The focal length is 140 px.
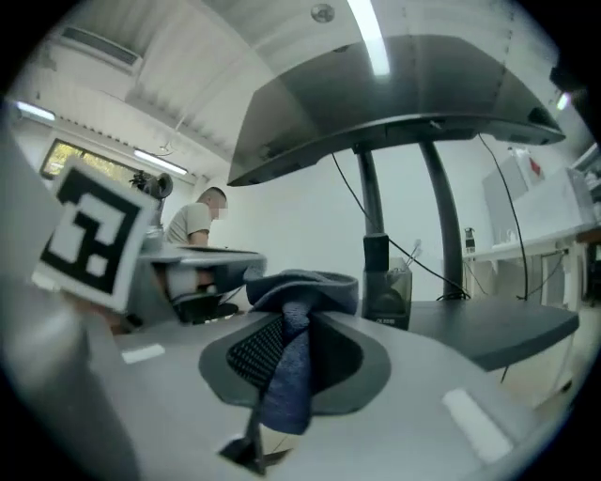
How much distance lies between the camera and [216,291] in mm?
109

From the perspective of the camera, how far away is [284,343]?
94 millimetres

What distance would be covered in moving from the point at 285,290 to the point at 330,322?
0.037 metres

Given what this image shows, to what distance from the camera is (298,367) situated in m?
0.084

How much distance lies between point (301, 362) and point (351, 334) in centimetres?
5.5

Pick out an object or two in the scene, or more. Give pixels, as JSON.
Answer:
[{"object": "cloth", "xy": [289, 377]}]

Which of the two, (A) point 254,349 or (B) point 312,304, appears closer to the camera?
(A) point 254,349

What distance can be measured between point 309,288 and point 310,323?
27 mm

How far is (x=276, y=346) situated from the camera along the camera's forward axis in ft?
0.287

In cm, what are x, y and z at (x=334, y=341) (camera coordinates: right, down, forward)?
(1.9, 6.0, 7.0)

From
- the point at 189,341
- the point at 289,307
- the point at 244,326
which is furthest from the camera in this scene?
the point at 289,307

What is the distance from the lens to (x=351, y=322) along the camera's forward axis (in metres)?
0.077

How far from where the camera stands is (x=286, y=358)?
0.289 feet

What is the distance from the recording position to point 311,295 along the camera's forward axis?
9.8 cm

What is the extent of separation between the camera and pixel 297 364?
0.085m

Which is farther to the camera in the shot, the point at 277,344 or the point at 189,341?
the point at 277,344

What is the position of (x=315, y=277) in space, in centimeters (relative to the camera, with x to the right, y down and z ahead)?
(1.0, 2.9, 10.2)
